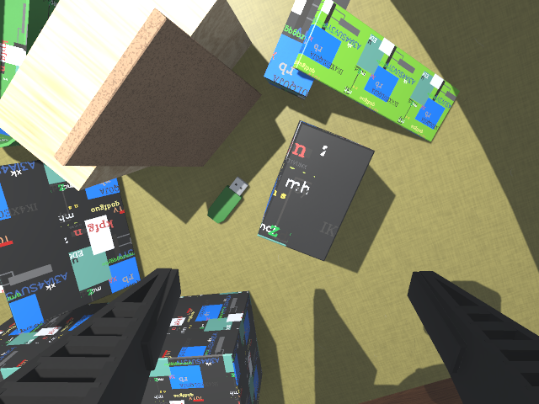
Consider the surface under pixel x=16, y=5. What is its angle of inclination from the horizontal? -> 0°.
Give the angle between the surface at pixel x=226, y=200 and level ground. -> 0°.
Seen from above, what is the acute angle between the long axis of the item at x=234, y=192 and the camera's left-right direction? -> 52°.
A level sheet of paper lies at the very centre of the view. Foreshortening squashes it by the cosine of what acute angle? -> 15°.
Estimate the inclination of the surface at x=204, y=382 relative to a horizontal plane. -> 0°.
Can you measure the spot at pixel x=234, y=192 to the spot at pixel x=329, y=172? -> 0.128 metres.
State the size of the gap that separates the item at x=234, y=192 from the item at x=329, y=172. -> 0.021 metres.
